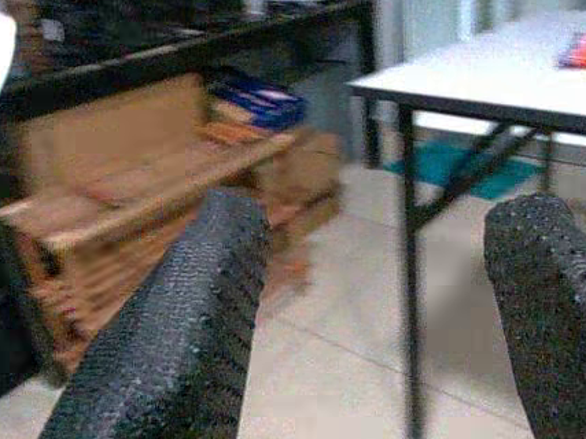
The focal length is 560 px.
> What's the depth of pixel (96, 211) in this frame? Measure in cm. No need to be exact. Format: JSON
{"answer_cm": 103}
> Which is farther out, pixel (571, 327) or pixel (272, 146)? Format: JSON
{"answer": "pixel (272, 146)"}
> Between pixel (14, 266) and pixel (272, 146), how far is it? Measure in cm. No need to be exact. Format: JSON
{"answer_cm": 56}
